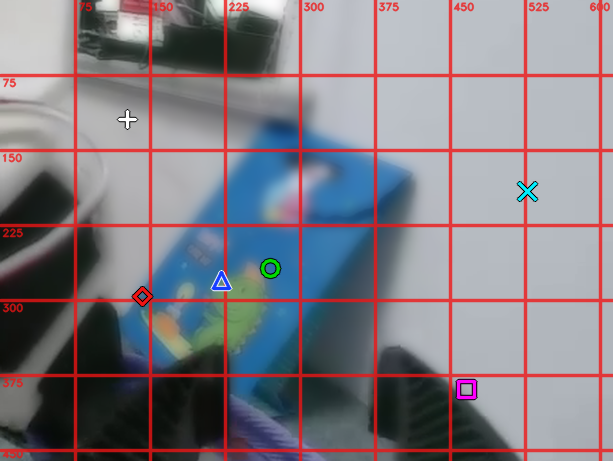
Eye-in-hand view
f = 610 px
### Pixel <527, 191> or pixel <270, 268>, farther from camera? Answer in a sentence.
Ranking pixel <527, 191> and pixel <270, 268> by depth, the farther comes out as pixel <270, 268>.

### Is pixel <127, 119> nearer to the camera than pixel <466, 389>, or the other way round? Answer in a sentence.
When pixel <466, 389> and pixel <127, 119> are compared by distance to the camera, the closer is pixel <466, 389>.

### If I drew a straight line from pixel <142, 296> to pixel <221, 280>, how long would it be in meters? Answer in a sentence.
The real-world distance between pixel <142, 296> and pixel <221, 280> is approximately 0.102 metres.

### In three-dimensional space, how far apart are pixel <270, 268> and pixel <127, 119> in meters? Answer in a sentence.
The straight-line distance between pixel <270, 268> and pixel <127, 119> is 0.473 metres.

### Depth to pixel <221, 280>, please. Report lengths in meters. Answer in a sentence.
Along the camera's viewing axis, pixel <221, 280> is 0.570 metres out.

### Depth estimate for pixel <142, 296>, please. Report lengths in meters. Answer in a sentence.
The depth at pixel <142, 296> is 0.618 metres.

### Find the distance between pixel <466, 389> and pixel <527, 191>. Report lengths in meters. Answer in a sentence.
The distance of pixel <466, 389> from pixel <527, 191> is about 0.165 metres.

